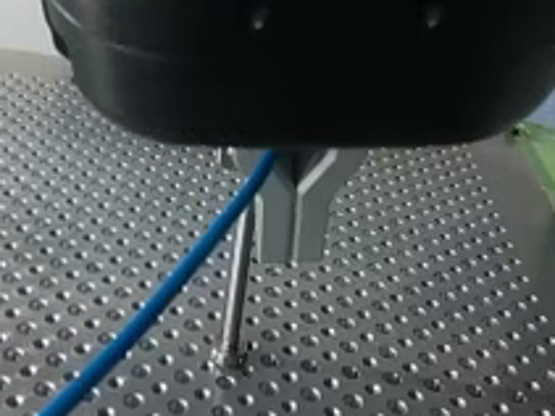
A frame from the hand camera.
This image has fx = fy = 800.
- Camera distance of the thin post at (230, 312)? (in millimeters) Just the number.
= 372
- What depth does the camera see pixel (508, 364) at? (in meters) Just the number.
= 0.416
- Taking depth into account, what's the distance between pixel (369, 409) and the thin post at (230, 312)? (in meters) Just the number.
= 0.078
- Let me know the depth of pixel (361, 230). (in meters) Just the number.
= 0.518
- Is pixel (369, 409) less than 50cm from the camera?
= yes
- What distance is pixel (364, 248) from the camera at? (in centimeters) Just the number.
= 49.8
